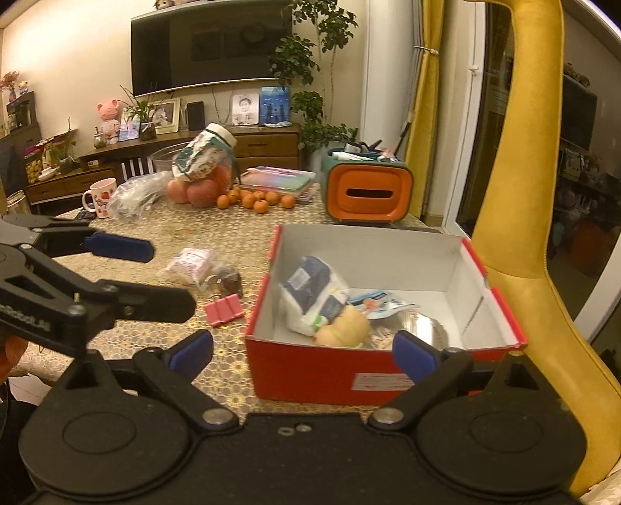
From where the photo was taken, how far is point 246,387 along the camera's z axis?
12.37 inches

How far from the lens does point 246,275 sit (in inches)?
19.28

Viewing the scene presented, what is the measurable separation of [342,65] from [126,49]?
5.489 ft

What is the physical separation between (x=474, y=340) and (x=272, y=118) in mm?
2006

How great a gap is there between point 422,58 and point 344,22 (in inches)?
21.29

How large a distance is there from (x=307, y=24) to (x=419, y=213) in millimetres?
1463

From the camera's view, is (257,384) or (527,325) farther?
(527,325)

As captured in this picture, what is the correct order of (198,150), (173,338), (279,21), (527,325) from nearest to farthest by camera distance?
(173,338) → (527,325) → (198,150) → (279,21)

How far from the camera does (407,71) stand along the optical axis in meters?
1.340

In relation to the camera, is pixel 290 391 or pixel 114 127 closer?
pixel 290 391

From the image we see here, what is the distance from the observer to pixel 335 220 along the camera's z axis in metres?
0.660

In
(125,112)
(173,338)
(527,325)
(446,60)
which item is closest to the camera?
(173,338)

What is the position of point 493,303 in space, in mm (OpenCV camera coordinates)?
(227, 47, 292)

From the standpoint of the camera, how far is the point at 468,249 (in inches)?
14.68

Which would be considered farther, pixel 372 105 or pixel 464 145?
pixel 372 105

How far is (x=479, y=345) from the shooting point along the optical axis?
1.020 feet

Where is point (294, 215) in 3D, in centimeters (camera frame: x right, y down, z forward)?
(-2.2, -11.8, 68.1)

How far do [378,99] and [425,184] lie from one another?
1.950ft

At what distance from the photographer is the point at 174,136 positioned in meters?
1.739

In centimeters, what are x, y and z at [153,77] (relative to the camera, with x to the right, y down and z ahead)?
(-111.7, -138.7, 160.6)

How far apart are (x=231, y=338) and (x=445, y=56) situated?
173.6 centimetres

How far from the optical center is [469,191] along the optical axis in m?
1.479

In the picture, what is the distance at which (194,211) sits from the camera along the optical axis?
0.702 meters
